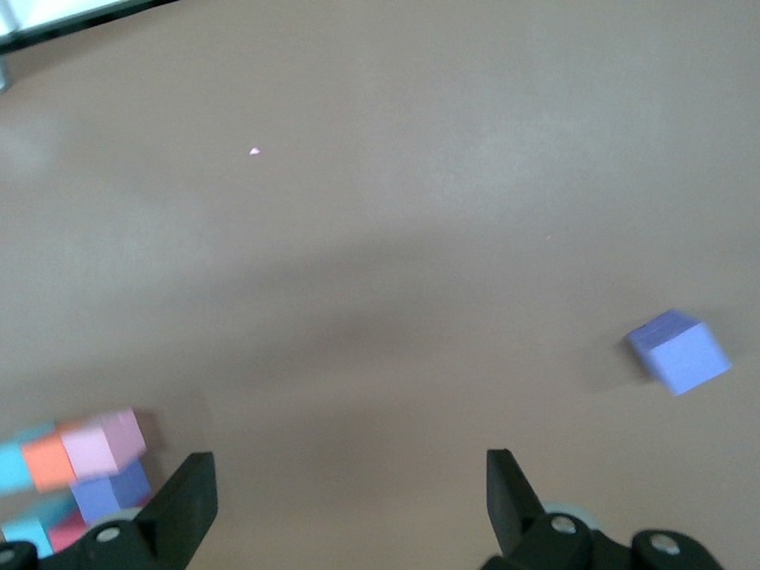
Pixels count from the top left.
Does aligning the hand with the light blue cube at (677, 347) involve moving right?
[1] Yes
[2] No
1

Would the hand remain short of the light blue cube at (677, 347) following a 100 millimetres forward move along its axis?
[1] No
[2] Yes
2

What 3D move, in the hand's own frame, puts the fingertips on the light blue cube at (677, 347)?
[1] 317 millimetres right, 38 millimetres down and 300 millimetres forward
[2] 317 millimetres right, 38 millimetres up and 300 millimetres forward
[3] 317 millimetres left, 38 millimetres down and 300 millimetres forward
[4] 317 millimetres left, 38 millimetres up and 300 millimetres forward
1

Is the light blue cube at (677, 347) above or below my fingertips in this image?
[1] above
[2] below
1

